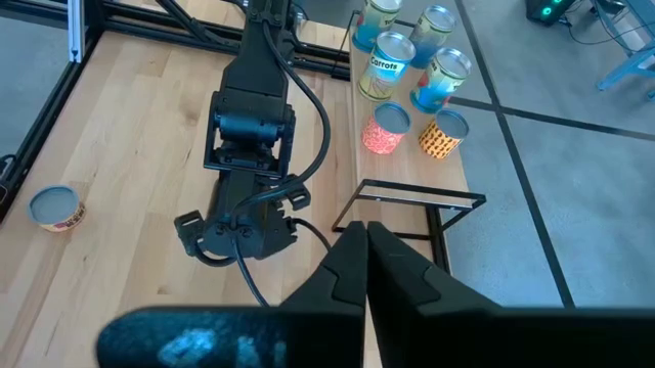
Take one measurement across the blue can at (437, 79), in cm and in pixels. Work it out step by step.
Real size: about 6.0 cm
Opposite edges: (426, 70), (453, 91)
Apparent size = sqrt((453 - 426)^2 + (91 - 70)^2) = 34 px
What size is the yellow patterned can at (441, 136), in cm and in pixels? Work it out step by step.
Real size: about 8.2 cm
Opposite edges: (429, 153), (459, 114)
Apparent size = sqrt((459 - 429)^2 + (153 - 114)^2) = 49 px
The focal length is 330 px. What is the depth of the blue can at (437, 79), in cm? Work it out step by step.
Depth = focal length * real size / apparent size = 330 * 6.0 / 34 = 58.2 cm
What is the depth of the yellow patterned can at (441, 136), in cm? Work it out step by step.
Depth = focal length * real size / apparent size = 330 * 8.2 / 49 = 55.2 cm
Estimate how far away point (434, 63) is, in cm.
56.2
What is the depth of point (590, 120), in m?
2.541
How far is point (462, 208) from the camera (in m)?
0.531
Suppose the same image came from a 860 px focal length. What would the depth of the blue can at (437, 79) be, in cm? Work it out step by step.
Depth = focal length * real size / apparent size = 860 * 6.0 / 34 = 151.8 cm
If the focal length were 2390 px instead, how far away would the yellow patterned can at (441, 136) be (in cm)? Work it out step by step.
Depth = focal length * real size / apparent size = 2390 * 8.2 / 49 = 400.0 cm
